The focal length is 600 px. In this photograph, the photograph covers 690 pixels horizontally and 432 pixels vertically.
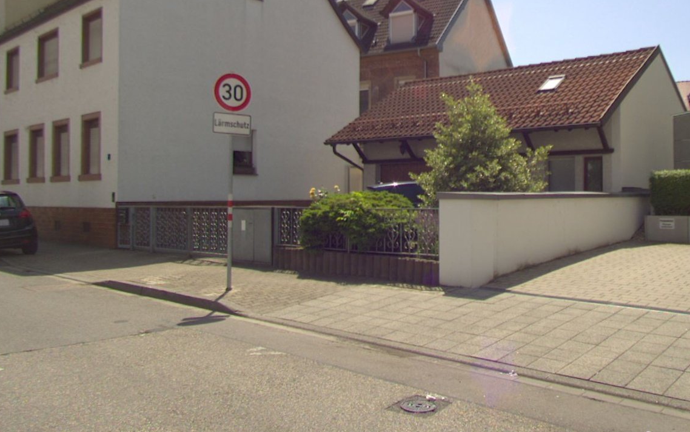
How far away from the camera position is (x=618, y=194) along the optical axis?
41.8ft

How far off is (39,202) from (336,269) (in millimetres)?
13848

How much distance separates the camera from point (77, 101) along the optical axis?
18498 millimetres

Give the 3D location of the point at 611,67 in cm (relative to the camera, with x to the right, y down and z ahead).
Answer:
(749, -403, 1606)

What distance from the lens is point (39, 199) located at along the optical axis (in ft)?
67.8

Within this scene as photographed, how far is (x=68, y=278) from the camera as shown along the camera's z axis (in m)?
12.2

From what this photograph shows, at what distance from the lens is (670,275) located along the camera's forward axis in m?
8.40

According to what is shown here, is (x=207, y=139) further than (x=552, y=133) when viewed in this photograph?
Yes

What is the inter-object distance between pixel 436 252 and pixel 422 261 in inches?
21.7

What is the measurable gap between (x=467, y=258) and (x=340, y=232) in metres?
2.79

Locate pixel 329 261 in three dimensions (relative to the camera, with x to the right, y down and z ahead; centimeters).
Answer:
(-24, 76, 1073)

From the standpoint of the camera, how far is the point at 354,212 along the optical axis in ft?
33.5

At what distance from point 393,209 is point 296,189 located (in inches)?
454

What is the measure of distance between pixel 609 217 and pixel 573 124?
2448mm

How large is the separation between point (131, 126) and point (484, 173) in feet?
33.9

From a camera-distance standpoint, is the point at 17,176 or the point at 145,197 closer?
the point at 145,197

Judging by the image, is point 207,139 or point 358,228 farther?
point 207,139

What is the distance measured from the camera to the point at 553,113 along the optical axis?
1461 cm

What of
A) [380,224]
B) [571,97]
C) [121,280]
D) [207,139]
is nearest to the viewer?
[380,224]

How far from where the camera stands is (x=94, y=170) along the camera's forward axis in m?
18.1

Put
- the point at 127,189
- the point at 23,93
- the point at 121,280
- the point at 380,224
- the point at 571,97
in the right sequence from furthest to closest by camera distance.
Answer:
the point at 23,93 > the point at 127,189 > the point at 571,97 > the point at 121,280 > the point at 380,224

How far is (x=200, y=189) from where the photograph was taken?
18.7m

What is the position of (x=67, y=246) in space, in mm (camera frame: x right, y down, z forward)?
(-7569, 782, 17910)
